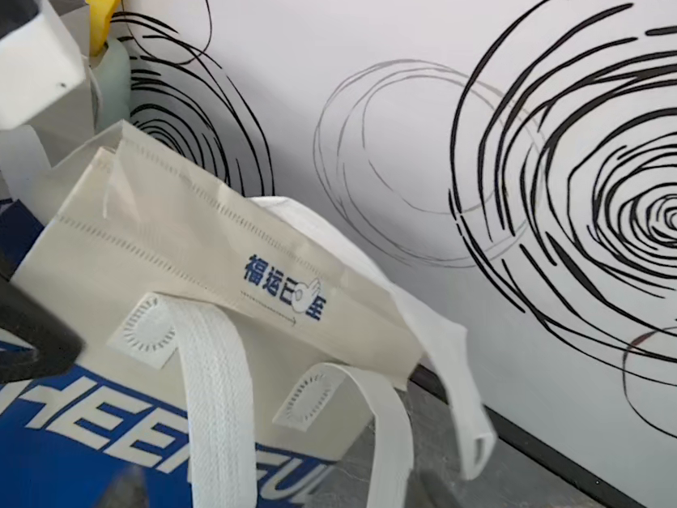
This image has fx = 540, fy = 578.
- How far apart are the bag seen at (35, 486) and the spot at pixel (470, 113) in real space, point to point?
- about 37.5 cm
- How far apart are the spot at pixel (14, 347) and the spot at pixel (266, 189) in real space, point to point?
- about 40.2 cm
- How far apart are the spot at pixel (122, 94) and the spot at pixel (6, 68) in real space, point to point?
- about 42.6 cm
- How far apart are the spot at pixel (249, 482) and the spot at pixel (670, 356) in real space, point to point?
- about 40.8 cm
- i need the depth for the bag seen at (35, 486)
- about 23.8 cm
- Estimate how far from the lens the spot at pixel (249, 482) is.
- about 21.3 cm
